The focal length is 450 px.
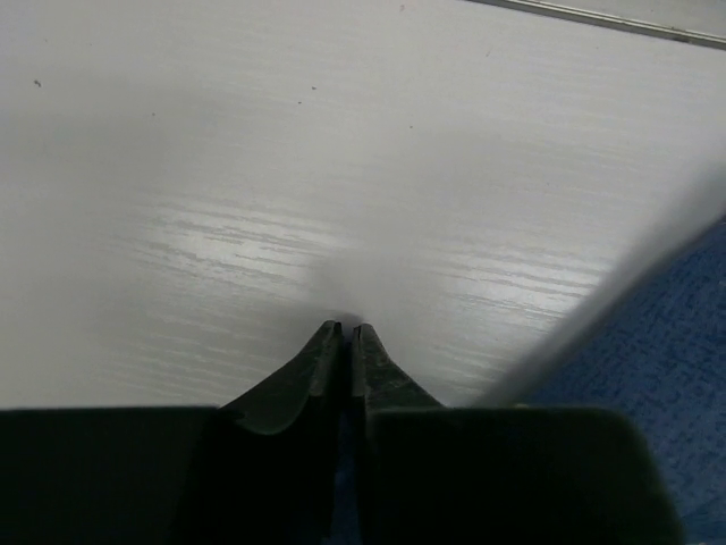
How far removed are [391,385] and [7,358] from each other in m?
0.13

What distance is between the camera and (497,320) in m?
0.14

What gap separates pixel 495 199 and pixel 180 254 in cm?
10.2

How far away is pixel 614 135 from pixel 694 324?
64 millimetres

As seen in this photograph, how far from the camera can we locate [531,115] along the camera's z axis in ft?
0.46

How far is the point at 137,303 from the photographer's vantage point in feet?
0.47

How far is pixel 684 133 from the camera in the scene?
141mm

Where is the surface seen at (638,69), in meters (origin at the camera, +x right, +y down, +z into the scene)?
(0.086, -0.066, 0.139)

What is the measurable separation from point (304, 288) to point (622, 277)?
10.3cm

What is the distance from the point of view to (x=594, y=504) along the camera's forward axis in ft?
0.10

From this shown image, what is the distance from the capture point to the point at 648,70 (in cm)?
13.9

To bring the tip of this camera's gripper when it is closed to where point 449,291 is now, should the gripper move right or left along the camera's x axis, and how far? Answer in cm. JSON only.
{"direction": "right", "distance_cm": 3.3}

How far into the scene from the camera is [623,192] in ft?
0.47

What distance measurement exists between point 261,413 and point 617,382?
11.6cm

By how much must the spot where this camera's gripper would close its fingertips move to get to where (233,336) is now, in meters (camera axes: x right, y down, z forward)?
(-0.037, 0.002, -0.007)

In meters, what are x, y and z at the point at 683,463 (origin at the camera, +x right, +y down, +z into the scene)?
(0.100, 0.058, 0.138)

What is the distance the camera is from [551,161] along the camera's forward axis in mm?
141

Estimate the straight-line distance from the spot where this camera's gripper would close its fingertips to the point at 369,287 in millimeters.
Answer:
17

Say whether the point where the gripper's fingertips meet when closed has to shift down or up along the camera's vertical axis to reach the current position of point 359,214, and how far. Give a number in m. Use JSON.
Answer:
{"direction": "up", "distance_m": 0.037}

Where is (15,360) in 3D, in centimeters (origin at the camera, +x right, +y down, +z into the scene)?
(-11.5, 2.7, 14.4)

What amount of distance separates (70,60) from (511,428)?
0.17 m

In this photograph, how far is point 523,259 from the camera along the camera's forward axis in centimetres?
14.3
